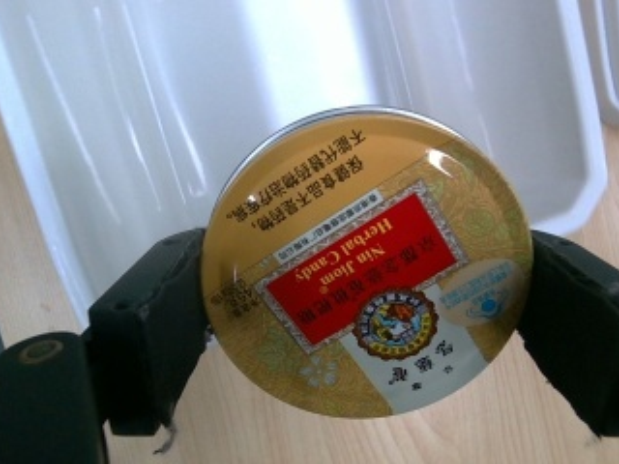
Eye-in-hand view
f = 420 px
**What distance is there between the bin at (91,116) and the spot at (471,43)? Tell me briefly.**
~8.9 in

**Which is nearest the camera out of the spot at (111,134) and the spot at (604,314)? Tell me briefly.**
The spot at (604,314) is closest.

